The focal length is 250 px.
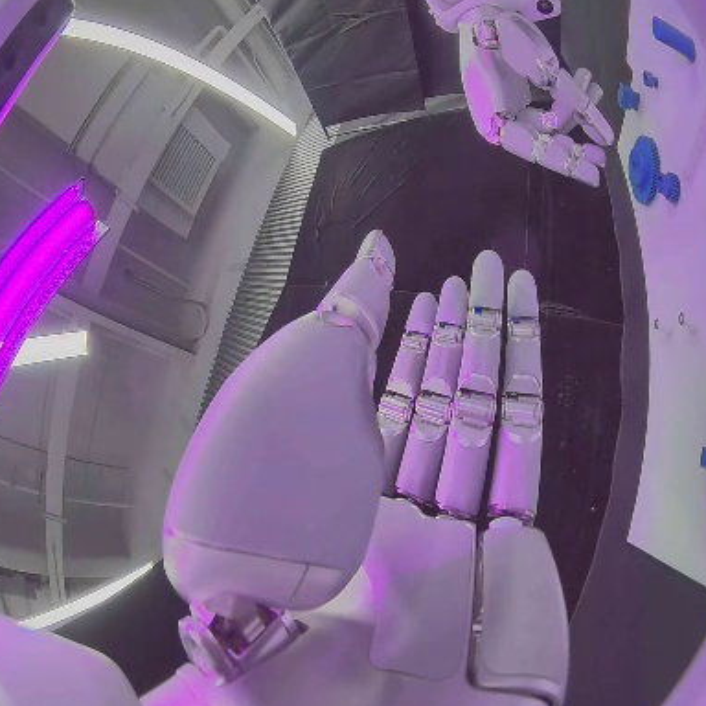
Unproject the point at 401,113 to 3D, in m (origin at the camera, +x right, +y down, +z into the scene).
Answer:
(0.261, -0.998, 1.058)

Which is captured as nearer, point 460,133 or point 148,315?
point 460,133

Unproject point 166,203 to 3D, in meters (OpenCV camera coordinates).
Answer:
(-1.472, -0.955, 1.503)

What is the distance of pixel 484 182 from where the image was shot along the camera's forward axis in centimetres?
77.2

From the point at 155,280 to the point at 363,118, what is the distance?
5.860 feet

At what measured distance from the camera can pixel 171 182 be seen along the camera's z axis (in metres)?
1.482

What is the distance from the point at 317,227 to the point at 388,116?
63.8cm

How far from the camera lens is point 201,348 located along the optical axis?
1.565 m

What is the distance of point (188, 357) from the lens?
1.609m

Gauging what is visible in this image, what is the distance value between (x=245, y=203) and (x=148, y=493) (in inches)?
72.86

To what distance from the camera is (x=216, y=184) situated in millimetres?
1760

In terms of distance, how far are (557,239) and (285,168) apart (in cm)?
163.7

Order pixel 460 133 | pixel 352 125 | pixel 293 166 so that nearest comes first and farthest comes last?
pixel 460 133
pixel 352 125
pixel 293 166

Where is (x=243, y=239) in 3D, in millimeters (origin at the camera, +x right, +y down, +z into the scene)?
(-764, -637, 1577)

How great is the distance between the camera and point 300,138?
154.3 cm

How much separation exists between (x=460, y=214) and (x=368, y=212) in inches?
15.40

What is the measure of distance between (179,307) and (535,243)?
2.260 metres

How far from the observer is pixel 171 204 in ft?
5.050

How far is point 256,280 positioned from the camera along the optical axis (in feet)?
4.552

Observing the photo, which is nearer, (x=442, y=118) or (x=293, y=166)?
(x=442, y=118)

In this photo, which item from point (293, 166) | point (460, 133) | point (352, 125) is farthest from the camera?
point (293, 166)

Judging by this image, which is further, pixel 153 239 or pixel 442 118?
pixel 153 239

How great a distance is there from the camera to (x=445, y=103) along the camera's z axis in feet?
3.145
